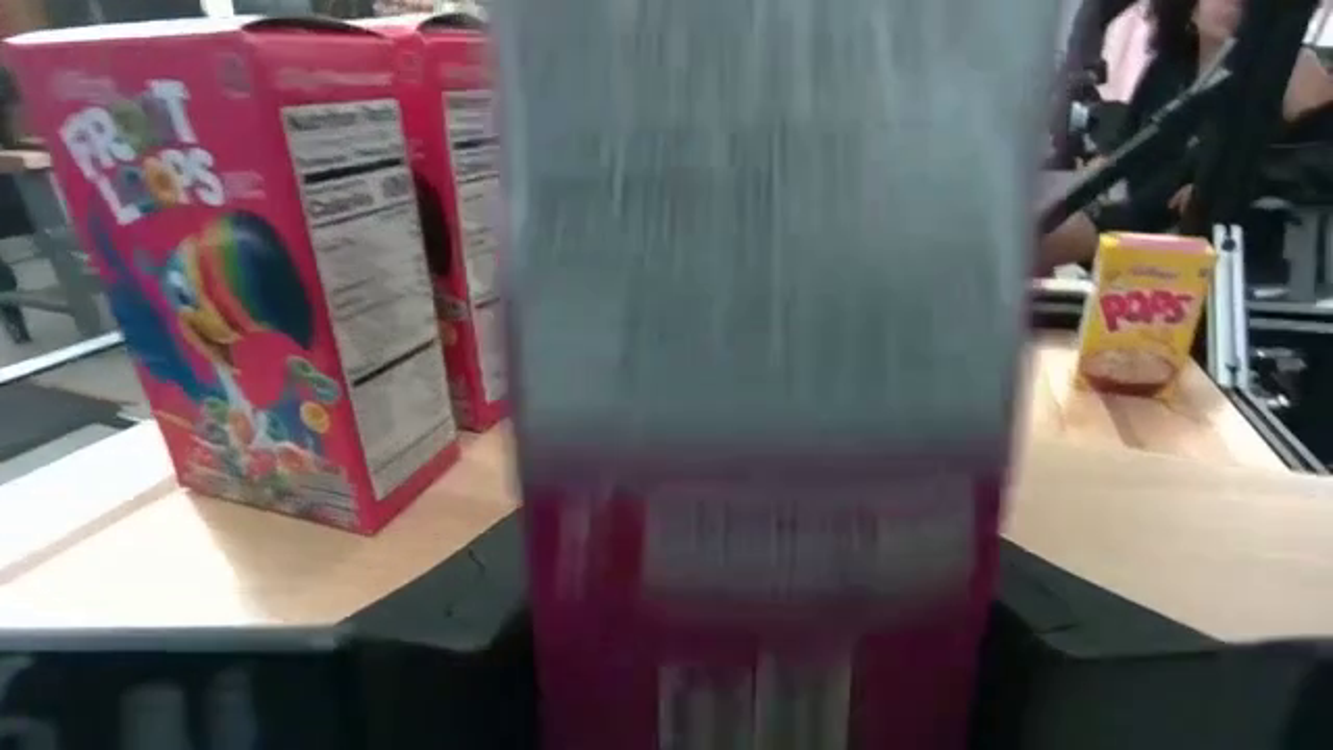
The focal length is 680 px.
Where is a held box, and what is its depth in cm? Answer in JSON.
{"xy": [761, 419], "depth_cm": 5.3}
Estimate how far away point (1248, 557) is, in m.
0.158
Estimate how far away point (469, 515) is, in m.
0.180
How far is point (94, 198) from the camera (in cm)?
16.0
